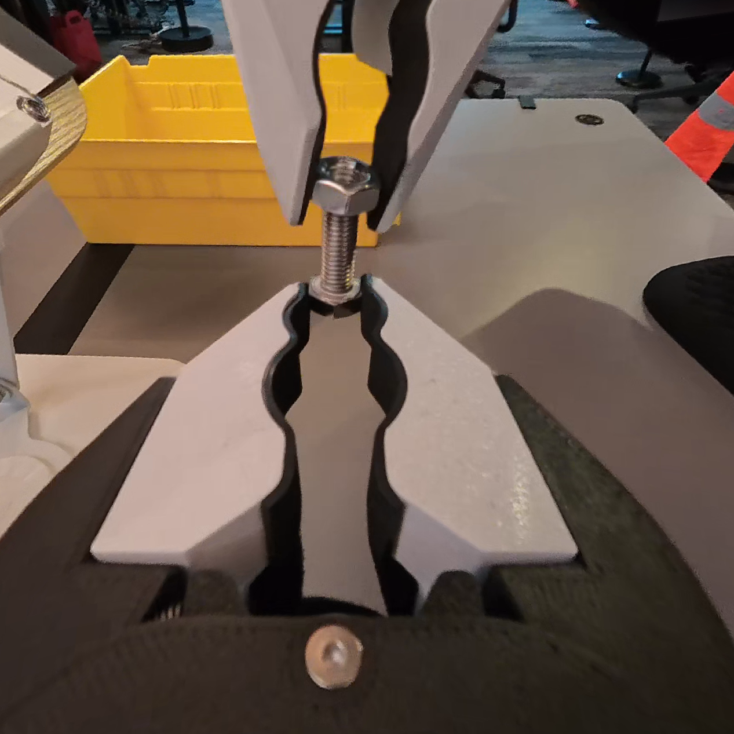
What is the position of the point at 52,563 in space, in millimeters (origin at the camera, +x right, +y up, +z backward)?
(-42, -25, -61)

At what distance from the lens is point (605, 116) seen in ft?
2.026

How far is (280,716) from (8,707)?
0.029 m

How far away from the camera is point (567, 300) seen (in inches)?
14.87

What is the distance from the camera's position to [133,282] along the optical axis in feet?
1.228

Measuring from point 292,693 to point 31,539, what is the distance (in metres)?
0.042

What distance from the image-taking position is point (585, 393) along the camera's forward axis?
1.044 feet

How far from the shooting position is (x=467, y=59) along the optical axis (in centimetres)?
10.5

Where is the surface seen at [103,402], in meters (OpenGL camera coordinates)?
(-0.171, -0.020, -0.291)

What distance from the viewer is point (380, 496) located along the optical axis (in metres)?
0.074

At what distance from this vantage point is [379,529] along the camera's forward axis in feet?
0.258

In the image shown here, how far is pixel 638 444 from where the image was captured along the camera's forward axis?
294 mm

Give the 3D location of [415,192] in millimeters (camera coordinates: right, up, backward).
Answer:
(49, 187, -480)

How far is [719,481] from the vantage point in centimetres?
28.2

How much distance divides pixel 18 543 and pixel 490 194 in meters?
0.498
